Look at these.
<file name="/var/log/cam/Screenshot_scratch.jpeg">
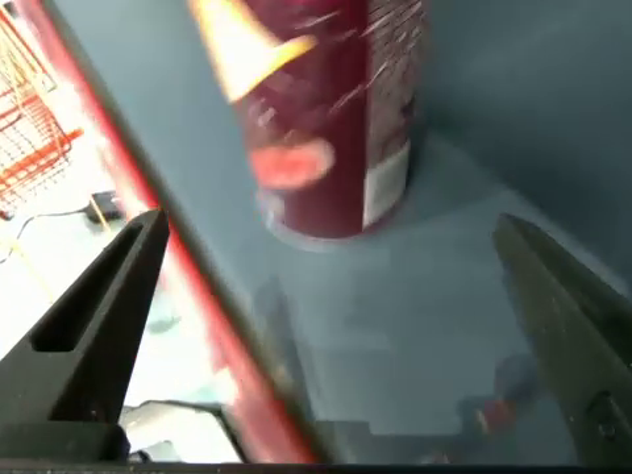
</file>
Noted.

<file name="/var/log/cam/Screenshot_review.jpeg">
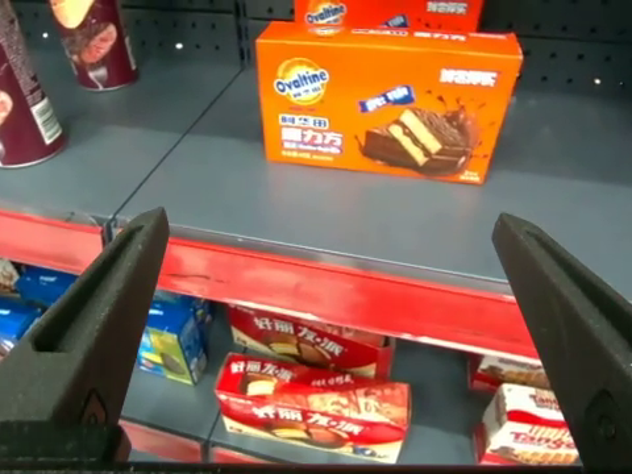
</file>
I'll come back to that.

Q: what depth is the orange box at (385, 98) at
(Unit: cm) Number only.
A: 31.5
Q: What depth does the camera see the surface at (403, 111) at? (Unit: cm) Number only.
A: 32.0
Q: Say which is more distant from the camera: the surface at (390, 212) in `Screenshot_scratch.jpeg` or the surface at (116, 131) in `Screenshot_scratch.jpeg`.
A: surface at (116, 131) in `Screenshot_scratch.jpeg`
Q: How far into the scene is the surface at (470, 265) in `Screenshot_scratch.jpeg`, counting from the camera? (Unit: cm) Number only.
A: 18.8
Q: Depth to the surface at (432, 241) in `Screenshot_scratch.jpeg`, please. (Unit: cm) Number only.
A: 19.5
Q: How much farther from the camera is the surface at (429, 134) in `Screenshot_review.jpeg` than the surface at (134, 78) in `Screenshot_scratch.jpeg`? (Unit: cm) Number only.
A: 5.4
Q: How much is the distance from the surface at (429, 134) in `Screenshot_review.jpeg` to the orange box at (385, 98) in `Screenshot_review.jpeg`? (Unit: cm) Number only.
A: 4.6
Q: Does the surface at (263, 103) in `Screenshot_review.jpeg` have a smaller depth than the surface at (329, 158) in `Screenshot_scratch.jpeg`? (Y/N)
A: N
